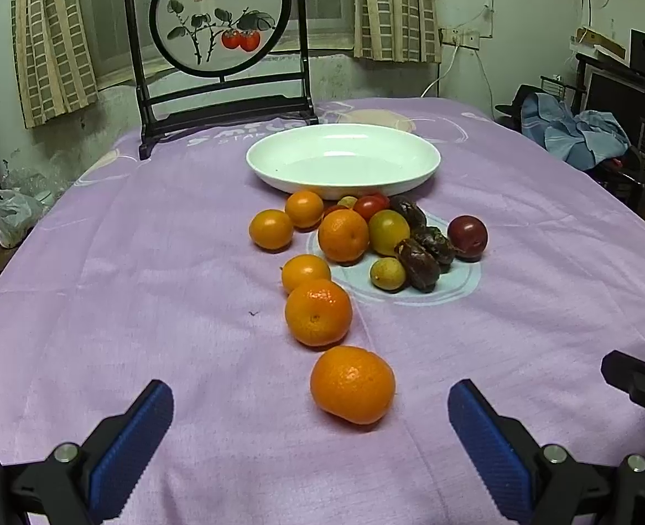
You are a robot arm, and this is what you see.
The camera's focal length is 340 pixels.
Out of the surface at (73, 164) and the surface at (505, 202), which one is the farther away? surface at (73, 164)
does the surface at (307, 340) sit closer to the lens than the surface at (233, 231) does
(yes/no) yes
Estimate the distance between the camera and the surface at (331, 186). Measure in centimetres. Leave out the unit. 33.6
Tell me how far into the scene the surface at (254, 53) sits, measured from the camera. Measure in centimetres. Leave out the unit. 56.0
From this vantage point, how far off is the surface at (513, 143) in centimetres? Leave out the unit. 56.8
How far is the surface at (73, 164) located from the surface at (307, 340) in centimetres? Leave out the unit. 146.4
